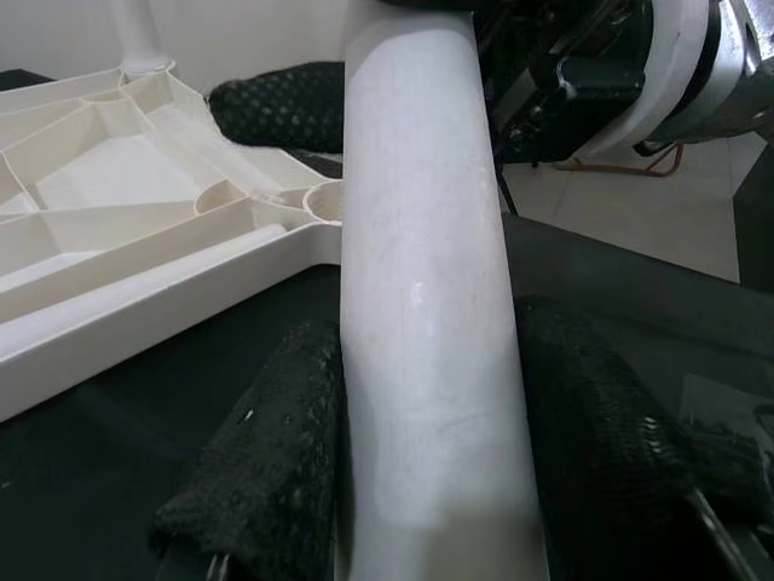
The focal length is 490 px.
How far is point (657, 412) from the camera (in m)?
0.060
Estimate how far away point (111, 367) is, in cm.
25.0
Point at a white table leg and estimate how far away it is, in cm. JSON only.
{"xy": [423, 315], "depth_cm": 8.1}
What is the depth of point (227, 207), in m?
0.314
